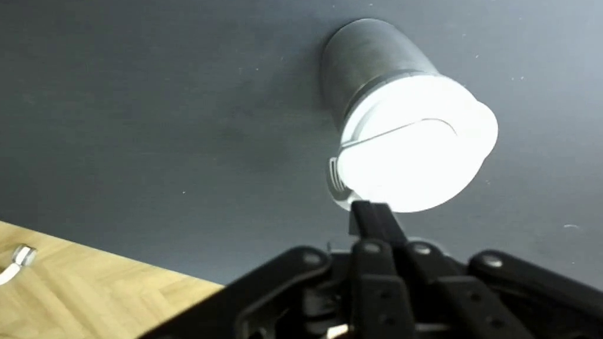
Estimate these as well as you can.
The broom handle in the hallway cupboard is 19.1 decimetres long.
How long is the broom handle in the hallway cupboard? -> The broom handle is 19.1 decimetres long.
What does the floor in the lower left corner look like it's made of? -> It looks like it's made of wood.
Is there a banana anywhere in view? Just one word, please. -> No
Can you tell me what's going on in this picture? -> A black gripper reaches toward a grey container with a bright white top on a dark surface, with a patterned light-brown floor showing in the corner.
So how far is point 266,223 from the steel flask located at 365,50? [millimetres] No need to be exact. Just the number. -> 297
